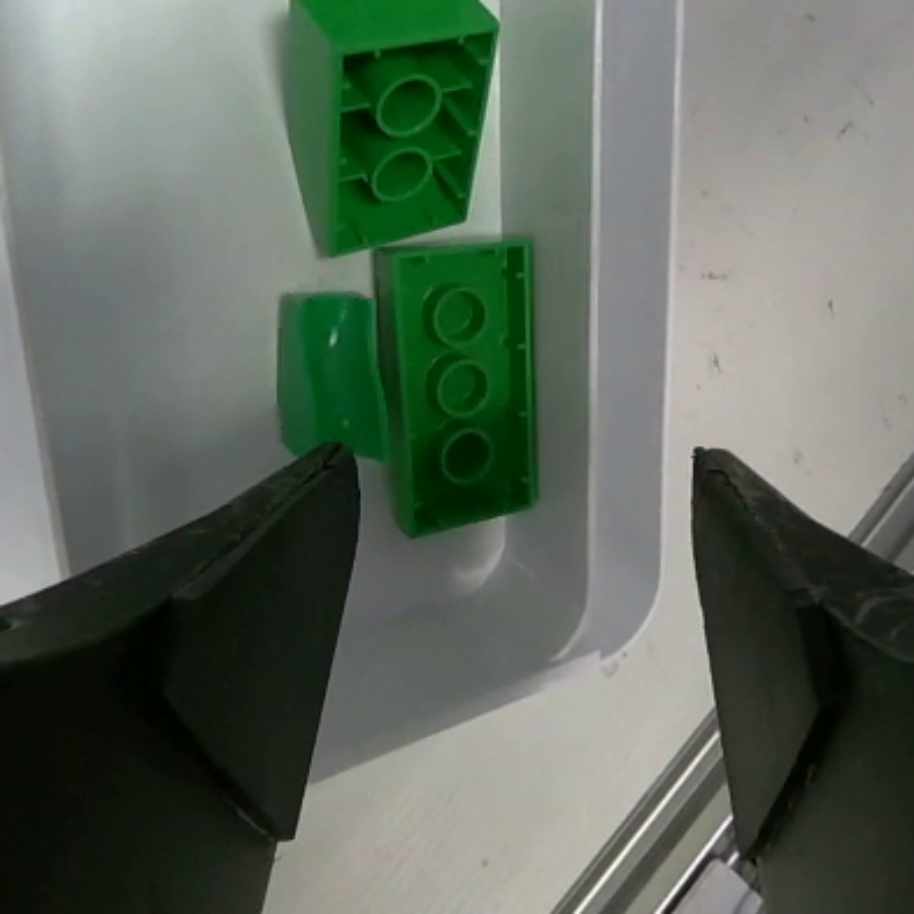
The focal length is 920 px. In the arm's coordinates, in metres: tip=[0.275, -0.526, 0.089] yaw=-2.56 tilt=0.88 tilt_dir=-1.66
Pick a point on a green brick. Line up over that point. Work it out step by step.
Green brick: pixel (331, 401)
Going straight down, the gripper lands at: (388, 402)
Error right in the image ≈ -0.011 m
Error up in the image ≈ 0.001 m
Image right, in the arm's axes = (cos(yaw), sin(yaw)) = (cos(-2.56), sin(-2.56)) = (-0.836, -0.549)
Image up, in the arm's axes = (-sin(yaw), cos(yaw)) = (0.549, -0.836)
Move = error right · image right + error up · image up = -0.011 · (-0.836, -0.549) + 0.001 · (0.549, -0.836) = (0.010, 0.005) m
Target = tip + move = (0.275, -0.526) + (0.010, 0.005) = (0.285, -0.521) m
Length of the move = √(0.010² + 0.005²) = 0.011 m
Already lined up (within 0.02 m)? 0.011 < 0.02, so yes
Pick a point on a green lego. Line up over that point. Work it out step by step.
Green lego: pixel (457, 303)
Going straight down, the gripper lands at: (388, 402)
Error right in the image ≈ 0.021 m
Error up in the image ≈ 0.017 m
Image right, in the arm's axes = (cos(yaw), sin(yaw)) = (cos(-2.56), sin(-2.56)) = (-0.836, -0.549)
Image up, in the arm's axes = (-sin(yaw), cos(yaw)) = (0.549, -0.836)
Move = error right · image right + error up · image up = 0.021 · (-0.836, -0.549) + 0.017 · (0.549, -0.836) = (-0.008, -0.026) m
Target = tip + move = (0.275, -0.526) + (-0.008, -0.026) = (0.267, -0.552) m
Length of the move = √((-0.008)² + (-0.026)²) = 0.027 m
Already lined up (within 0.02 m)? 0.027 ≥ 0.02, so no
